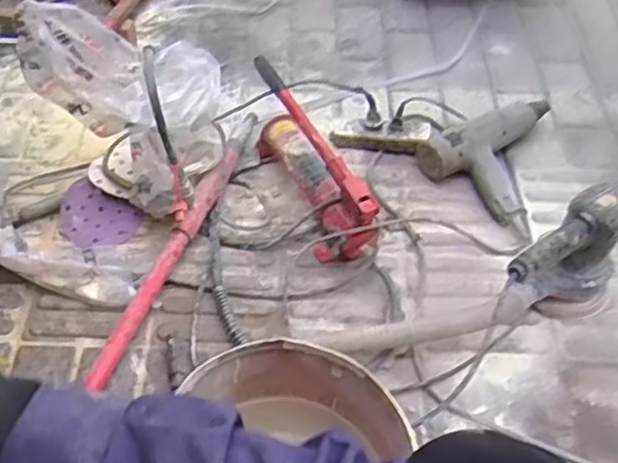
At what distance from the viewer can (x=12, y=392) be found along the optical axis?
34.7 centimetres

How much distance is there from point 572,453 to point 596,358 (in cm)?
14.6

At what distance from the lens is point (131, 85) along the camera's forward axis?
101.9 centimetres

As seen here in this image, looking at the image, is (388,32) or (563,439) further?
(388,32)

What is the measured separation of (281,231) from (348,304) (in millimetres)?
176

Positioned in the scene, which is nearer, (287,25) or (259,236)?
(259,236)

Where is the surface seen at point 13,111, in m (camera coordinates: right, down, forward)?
(-0.603, -0.246, 1.352)

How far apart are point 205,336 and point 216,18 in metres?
0.814

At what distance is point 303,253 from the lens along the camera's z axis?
44.29 inches

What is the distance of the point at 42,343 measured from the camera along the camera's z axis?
1.012m

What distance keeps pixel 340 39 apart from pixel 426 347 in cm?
79.2

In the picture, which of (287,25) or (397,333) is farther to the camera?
(287,25)

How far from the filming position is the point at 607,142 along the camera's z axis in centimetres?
132.7

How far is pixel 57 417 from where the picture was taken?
34.1 centimetres

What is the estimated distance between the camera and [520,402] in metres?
0.992

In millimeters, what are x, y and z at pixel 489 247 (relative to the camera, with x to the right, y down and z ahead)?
(288, 27, 1157)

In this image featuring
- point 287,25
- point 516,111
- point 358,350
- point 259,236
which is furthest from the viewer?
point 287,25

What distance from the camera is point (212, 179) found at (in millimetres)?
1162

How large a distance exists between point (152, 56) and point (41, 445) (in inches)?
32.23

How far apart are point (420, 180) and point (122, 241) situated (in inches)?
20.88

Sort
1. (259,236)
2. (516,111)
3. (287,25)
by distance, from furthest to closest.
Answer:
(287,25), (516,111), (259,236)

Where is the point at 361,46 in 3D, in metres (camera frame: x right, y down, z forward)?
(0.109, -0.401, 1.525)

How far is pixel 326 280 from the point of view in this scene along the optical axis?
1.082 metres
